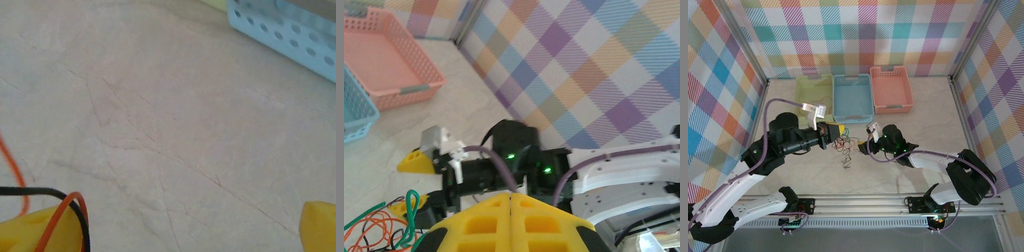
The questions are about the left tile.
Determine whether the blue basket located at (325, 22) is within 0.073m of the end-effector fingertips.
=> no
